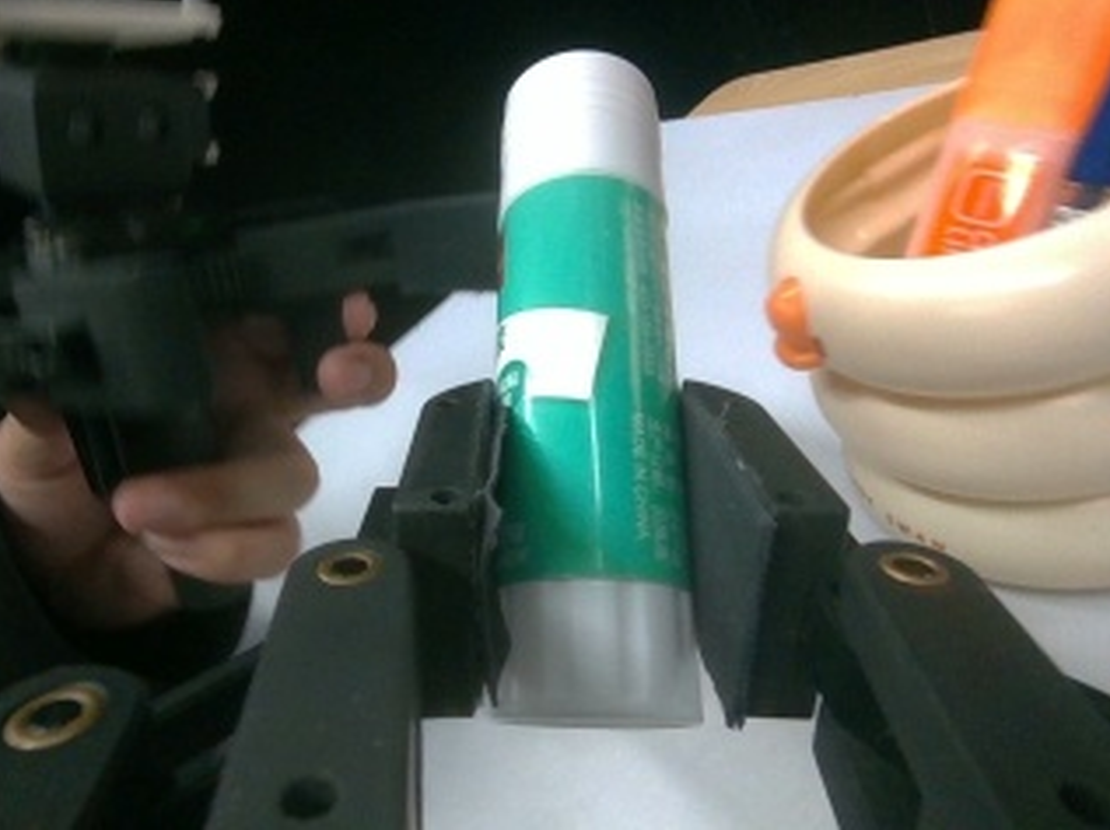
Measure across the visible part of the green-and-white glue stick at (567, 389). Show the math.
True size ≈ 2.0 cm
Edge pixels: (501, 391), (672, 387)
Size in the image = √((672 - 501)² + (391 - 387)²) = 171 px
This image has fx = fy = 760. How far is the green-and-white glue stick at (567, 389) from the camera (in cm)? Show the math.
Distance from the camera = focal length · true size / size in the image = 760 · 2.0 / 171 = 8.9 cm
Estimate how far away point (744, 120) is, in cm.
50.8
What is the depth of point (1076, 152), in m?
0.16
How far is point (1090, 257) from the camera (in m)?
0.13
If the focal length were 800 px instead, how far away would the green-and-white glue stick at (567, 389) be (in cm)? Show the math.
Distance from the camera = focal length · true size / size in the image = 800 · 2.0 / 171 = 9.4 cm
